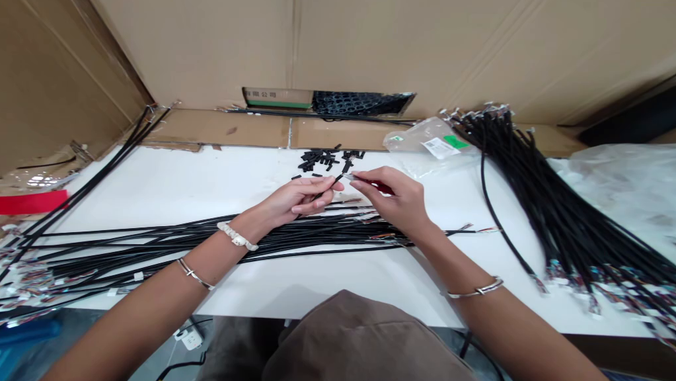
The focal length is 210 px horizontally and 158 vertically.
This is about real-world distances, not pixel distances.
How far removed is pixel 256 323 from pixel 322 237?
0.276 meters

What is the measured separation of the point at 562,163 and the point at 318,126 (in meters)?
0.506

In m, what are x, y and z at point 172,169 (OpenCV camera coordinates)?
(-0.308, -0.053, 0.334)

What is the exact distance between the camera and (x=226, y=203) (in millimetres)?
307

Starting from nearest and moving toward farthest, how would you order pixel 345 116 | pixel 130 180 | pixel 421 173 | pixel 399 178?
pixel 399 178 < pixel 130 180 < pixel 421 173 < pixel 345 116

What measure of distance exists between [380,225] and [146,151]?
1.565ft

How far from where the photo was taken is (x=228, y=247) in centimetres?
21.7

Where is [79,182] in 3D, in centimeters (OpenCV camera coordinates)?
(-43.6, -1.9, 26.8)

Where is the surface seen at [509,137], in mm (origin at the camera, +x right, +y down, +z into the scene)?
(348, -146, 515)

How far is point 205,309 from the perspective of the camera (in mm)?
212

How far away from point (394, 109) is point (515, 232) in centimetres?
43.8

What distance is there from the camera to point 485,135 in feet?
1.710

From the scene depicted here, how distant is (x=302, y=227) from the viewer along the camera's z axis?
29.5 centimetres

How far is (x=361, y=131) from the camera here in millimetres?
520

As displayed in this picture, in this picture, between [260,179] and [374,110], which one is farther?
[374,110]

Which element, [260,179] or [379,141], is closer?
[260,179]

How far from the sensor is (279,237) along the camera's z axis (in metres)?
0.282

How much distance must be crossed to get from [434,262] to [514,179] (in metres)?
0.315

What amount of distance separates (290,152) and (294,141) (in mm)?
49

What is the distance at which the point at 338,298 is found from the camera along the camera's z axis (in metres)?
0.202

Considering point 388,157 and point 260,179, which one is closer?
point 260,179

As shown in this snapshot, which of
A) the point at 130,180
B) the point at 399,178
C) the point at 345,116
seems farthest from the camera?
the point at 345,116

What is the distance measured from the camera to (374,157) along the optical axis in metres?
0.466
